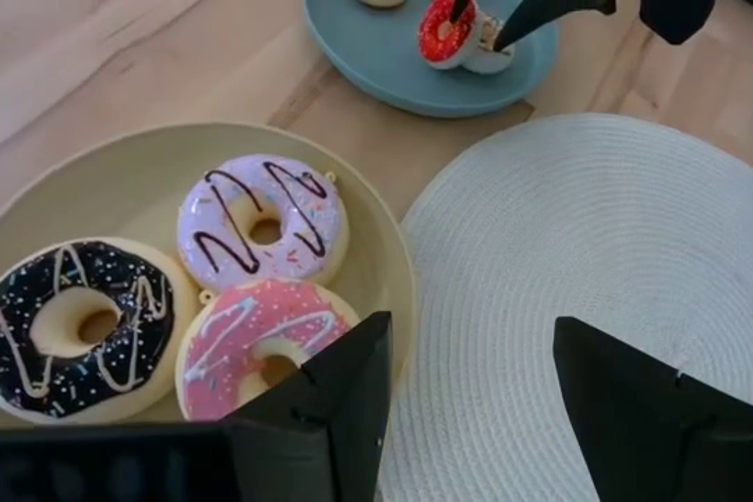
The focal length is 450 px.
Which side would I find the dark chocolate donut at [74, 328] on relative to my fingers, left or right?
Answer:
left
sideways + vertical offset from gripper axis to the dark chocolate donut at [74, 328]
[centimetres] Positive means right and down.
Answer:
-17.0, 4.0
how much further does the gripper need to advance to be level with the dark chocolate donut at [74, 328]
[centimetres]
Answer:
7.7
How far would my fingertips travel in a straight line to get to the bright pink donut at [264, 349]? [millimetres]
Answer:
123
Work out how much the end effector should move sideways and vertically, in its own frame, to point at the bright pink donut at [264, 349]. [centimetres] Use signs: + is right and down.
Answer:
-8.6, 4.8
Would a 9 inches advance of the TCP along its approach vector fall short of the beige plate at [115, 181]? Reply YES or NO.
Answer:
NO
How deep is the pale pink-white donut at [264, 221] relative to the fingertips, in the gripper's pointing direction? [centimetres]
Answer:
13.1
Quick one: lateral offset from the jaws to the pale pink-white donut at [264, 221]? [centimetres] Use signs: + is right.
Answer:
-10.2
